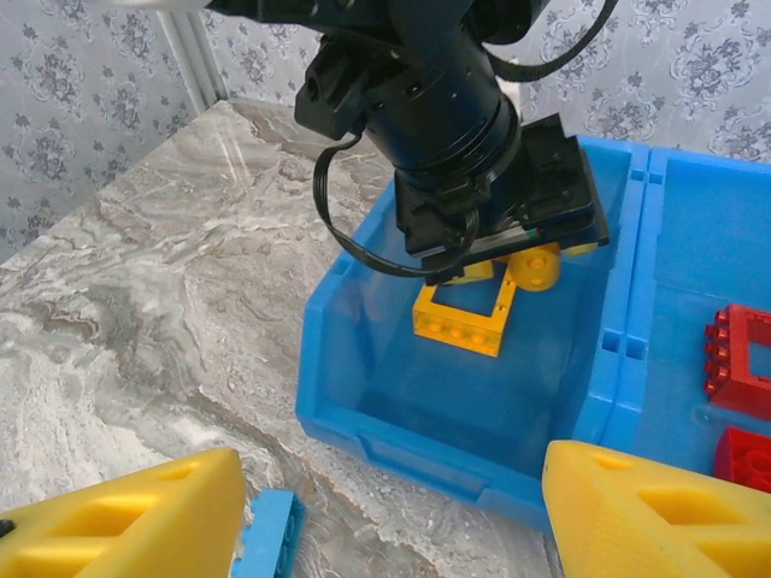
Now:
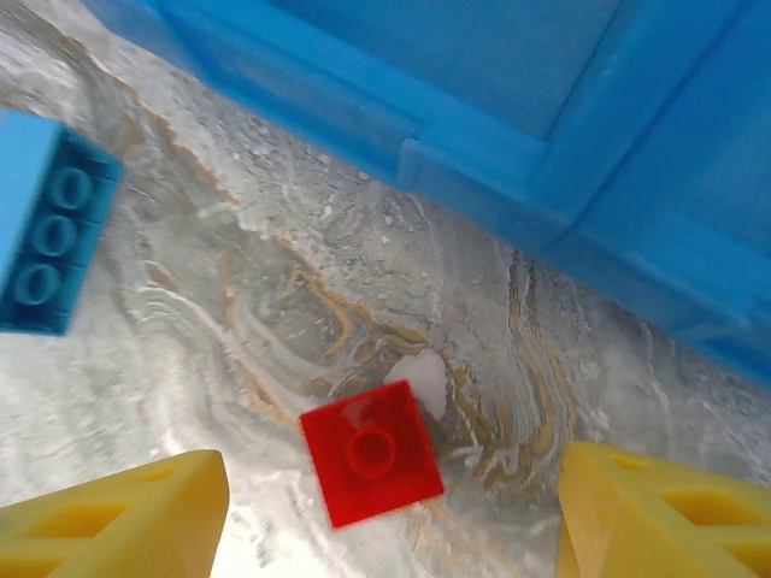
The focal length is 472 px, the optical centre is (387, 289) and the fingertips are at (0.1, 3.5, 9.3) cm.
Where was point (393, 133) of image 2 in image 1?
[475, 483]
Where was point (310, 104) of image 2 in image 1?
[428, 470]
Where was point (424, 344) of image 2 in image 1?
out of view
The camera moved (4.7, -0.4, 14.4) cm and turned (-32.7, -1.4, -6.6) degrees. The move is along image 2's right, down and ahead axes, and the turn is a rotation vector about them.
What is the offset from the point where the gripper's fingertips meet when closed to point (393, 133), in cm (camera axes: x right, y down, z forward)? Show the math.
Same point in image 1: (475, 483)
Lens distortion: small
Without the rotation = (475, 483) rotated by (32.7, 1.4, 6.6) degrees = (475, 212)
Shift in x = 475 - 393 = 82 px
Pixels from centre = 475 - 387 = 88 px
Depth = (focal length · move right - pixels from centre · move ahead) / shift = (472 · 4.7 - 88 · 14.4) / 82 = (2218.4 - 1267.2) / 82 = 951.2 / 82 = 11.6 cm
Right of the camera = (x - centre x) · depth / focal length = (393 - 387) · 11.6 / 472 = 0.1 cm
Down from the camera = (y - centre y) · depth / focal length = (133 - 289) · 11.6 / 472 = -3.8 cm
Offset = (right, down, depth) - fingertips = (0.1, -3.8, 11.6) - (0.1, 3.5, 9.3) = (0.0, -7.3, 2.3) cm
Would closing now pinch that exact spot? no
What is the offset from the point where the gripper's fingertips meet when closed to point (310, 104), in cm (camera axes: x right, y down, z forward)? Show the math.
Same point in image 1: (428, 470)
Lens distortion: small
Without the rotation = (428, 470) rotated by (32.7, 1.4, 6.6) degrees = (433, 196)
Shift in x = 433 - 310 = 123 px
Pixels from centre = 433 - 387 = 46 px
Depth = (focal length · move right - pixels from centre · move ahead) / shift = (472 · 4.7 - 46 · 14.4) / 123 = (2218.4 - 662.4) / 123 = 1556 / 123 = 12.7 cm
Right of the camera = (x - centre x) · depth / focal length = (310 - 387) · 12.7 / 472 = -2.1 cm
Down from the camera = (y - centre y) · depth / focal length = (104 - 289) · 12.7 / 472 = -5.0 cm
Offset = (right, down, depth) - fingertips = (-2.1, -5.0, 12.7) - (0.1, 3.5, 9.3) = (-2.2, -8.5, 3.4) cm
Would closing now pinch that exact spot? no
